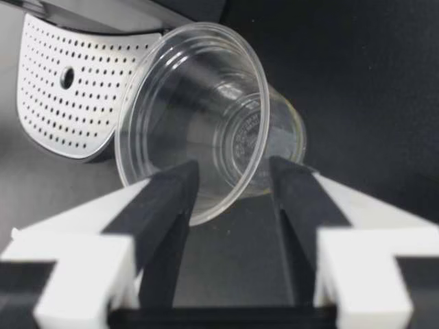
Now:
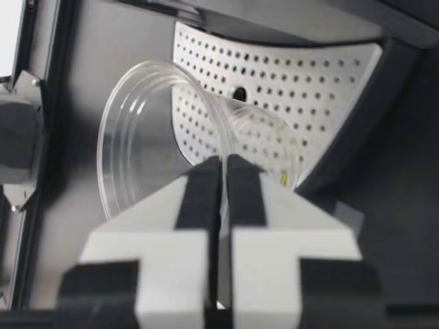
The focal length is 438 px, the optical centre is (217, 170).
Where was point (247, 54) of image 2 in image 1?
[76, 41]
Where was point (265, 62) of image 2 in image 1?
[89, 47]
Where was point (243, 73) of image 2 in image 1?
[72, 56]
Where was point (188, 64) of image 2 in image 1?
[33, 49]
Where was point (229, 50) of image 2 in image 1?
[64, 37]
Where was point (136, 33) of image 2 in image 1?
out of view
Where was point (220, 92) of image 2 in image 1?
[55, 73]
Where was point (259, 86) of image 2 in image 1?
[83, 67]
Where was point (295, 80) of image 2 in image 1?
[107, 61]
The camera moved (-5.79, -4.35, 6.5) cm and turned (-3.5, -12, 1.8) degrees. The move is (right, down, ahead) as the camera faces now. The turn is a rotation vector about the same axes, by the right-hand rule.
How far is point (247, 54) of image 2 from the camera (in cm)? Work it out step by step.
Match in image 1: (76, 41)
Lens distortion: small
Corrected for the turn = (76, 41) rotated by (3.5, 12, -1.8) degrees = (166, 21)
Shift in x = 166 - 247 = -81 px
Pixels from centre = 166 - 217 = -51 px
Depth = (focal length · move right - pixels from centre · move ahead) / shift = (438 · (-5.79) - (-51) · 6.5) / (-81) = (-2536.02 - (-331.5)) / (-81) = -2204.52 / (-81) = 27.2 cm
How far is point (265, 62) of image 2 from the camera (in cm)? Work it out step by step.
Match in image 1: (89, 47)
Lens distortion: small
Corrected for the turn = (89, 47) rotated by (3.5, 12, -1.8) degrees = (179, 26)
Shift in x = 179 - 265 = -86 px
Pixels from centre = 179 - 217 = -38 px
Depth = (focal length · move right - pixels from centre · move ahead) / shift = (438 · (-5.79) - (-38) · 6.5) / (-86) = (-2536.02 - (-247)) / (-86) = -2289.02 / (-86) = 26.6 cm
